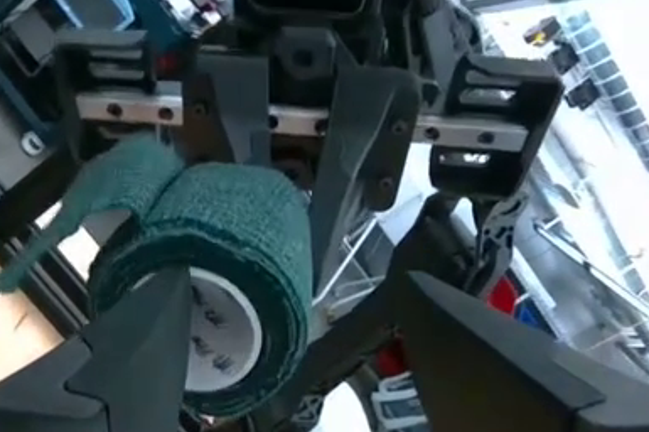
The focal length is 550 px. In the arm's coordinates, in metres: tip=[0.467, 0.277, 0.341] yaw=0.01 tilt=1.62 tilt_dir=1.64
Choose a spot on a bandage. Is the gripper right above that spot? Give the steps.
Bandage: pixel (209, 272)
Spot straight below the gripper: (279, 306)
Error right in the picture: about -0.015 m
Error up in the picture: about -0.001 m
Picture right, in the arm's axes = (cos(yaw), sin(yaw)) = (cos(0.01), sin(0.01)) = (1.000, 0.010)
Picture up, in the arm's axes = (-sin(yaw), cos(yaw)) = (-0.010, 1.000)
Move = error right * picture right + error up * picture up = -0.015 * (1.000, 0.010) + (-0.001) * (-0.010, 1.000) = (-0.015, -0.001) m
Goal = tip + move = (0.467, 0.277) + (-0.015, -0.001) = (0.452, 0.276) m
Distance to move = sqrt((-0.015)^2 + (-0.001)^2) = 0.015 m
Lined up (within 0.02 m)? 0.015 < 0.02, so yes
